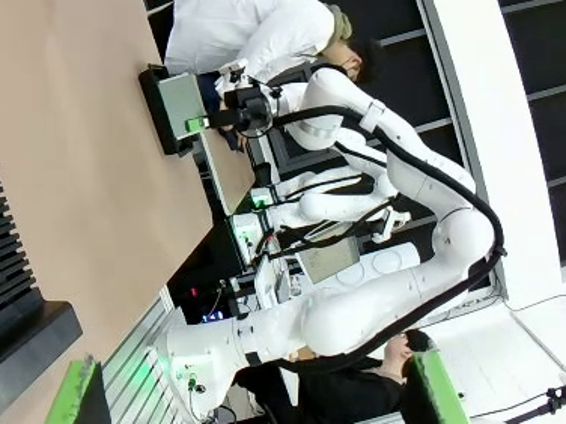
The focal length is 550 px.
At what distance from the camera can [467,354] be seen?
4753mm

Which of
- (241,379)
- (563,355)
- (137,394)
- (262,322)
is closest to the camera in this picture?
(137,394)

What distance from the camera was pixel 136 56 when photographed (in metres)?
0.99

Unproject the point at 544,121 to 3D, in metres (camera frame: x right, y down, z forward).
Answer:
(2.584, -0.897, 4.926)

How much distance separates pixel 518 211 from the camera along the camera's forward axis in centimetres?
495.3

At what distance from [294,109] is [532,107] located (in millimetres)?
4525

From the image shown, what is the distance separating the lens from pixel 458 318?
5467 mm

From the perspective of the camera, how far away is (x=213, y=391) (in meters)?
1.10

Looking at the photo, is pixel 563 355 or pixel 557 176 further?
pixel 557 176

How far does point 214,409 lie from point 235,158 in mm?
1660

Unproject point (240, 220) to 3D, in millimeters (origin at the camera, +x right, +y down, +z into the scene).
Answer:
(-180, 35, 2291)

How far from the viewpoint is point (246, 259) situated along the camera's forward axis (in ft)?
7.40

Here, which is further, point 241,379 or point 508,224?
point 508,224

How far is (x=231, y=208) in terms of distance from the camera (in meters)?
2.23

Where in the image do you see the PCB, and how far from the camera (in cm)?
(181, 99), 104.6 cm

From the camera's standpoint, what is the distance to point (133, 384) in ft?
2.92

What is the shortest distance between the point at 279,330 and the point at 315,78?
530 millimetres

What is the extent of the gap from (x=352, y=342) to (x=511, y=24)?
4.67m
